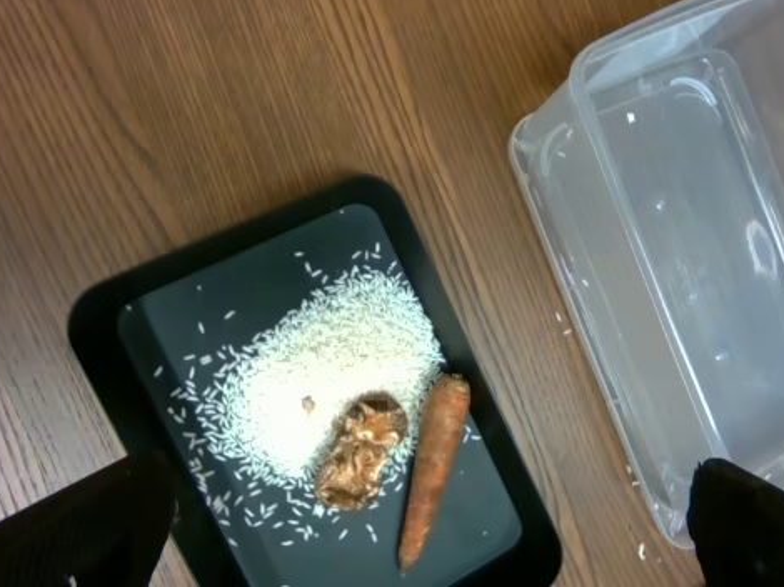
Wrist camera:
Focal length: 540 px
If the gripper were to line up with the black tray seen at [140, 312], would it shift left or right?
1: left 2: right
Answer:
1
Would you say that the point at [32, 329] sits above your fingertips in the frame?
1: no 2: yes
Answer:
2
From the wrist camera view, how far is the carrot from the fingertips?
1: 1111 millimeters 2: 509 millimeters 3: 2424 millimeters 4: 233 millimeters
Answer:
4
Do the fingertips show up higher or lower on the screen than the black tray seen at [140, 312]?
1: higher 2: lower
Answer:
2
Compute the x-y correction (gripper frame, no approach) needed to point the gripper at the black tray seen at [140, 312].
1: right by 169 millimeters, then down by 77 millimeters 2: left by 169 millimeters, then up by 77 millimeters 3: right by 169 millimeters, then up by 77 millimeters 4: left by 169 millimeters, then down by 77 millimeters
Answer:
4
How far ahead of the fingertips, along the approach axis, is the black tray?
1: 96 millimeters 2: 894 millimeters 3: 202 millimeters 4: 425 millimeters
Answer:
3
